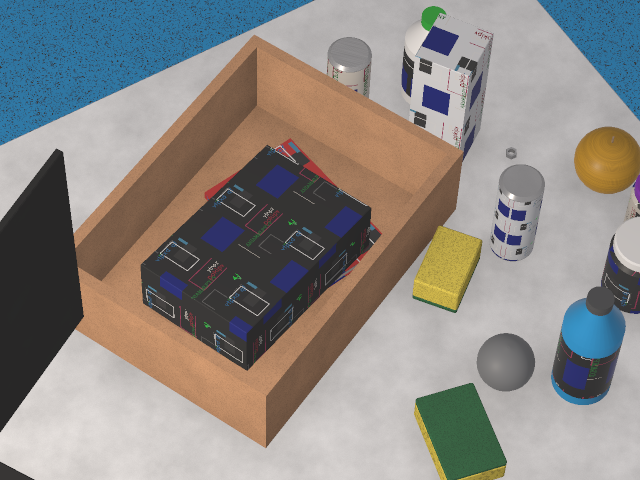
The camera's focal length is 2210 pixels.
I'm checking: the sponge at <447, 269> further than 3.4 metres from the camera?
no

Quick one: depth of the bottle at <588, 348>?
2.44 metres

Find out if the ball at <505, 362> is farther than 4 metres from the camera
no

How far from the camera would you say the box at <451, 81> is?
2.58 metres

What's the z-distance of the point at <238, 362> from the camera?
2.50 metres

